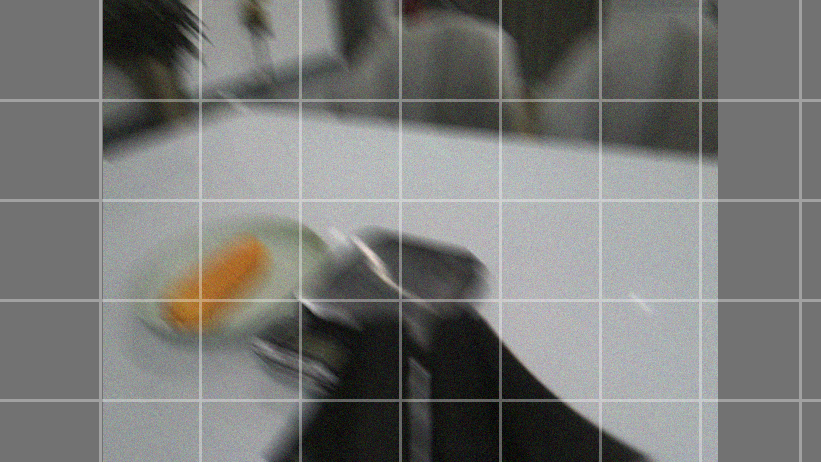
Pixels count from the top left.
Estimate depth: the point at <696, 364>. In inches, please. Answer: 15.7
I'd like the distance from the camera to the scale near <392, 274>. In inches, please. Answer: 18.2
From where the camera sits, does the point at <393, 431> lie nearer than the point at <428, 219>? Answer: yep
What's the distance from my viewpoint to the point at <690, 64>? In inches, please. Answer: 39.0
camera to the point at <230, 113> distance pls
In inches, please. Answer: 44.8
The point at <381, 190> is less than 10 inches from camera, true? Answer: nope
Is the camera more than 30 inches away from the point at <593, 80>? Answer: yep
